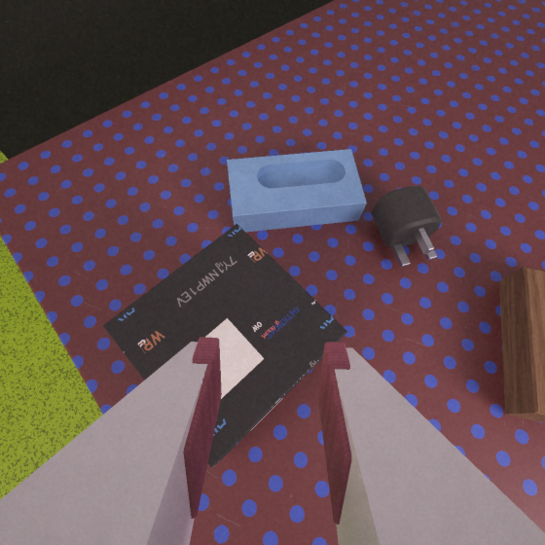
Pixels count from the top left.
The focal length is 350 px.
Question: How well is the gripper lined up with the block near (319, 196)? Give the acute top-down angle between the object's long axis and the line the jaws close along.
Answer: 10°

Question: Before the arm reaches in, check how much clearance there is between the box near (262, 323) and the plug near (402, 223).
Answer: 87 mm

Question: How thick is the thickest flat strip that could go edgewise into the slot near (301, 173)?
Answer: 23 mm

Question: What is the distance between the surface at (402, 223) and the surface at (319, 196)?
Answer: 63 mm

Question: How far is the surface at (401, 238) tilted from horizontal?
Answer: 89°

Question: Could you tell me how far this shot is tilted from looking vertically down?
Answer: 23°

